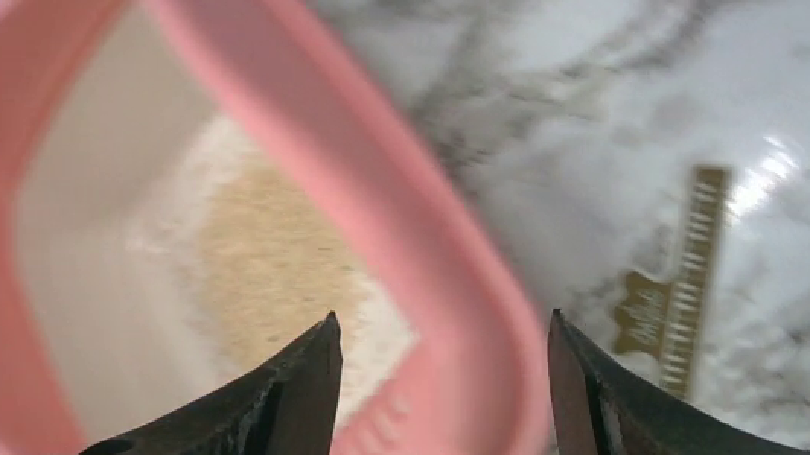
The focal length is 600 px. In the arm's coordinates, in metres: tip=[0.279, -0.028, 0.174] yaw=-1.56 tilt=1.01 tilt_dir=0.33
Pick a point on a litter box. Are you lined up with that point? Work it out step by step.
Litter box: at (134, 32)
Spot straight below the gripper: (608, 311)
Gap right in the picture ~ -0.265 m
Gap up in the picture ~ 0.170 m
Picture right, in the arm's axes = (cos(yaw), sin(yaw)) = (cos(-1.56), sin(-1.56)) = (0.011, -1.000)
Picture up, in the arm's axes = (-sin(yaw), cos(yaw)) = (1.000, 0.011)
Move = gap right * picture right + gap up * picture up = -0.265 * (0.011, -1.000) + 0.170 * (1.000, 0.011) = (0.167, 0.267) m
Goal = tip + move = (0.279, -0.028) + (0.167, 0.267) = (0.446, 0.239) m
Length of the move = sqrt(0.167**2 + 0.267**2) = 0.315 m
Lined up (within 0.02 m)? 0.315 >= 0.02, so no
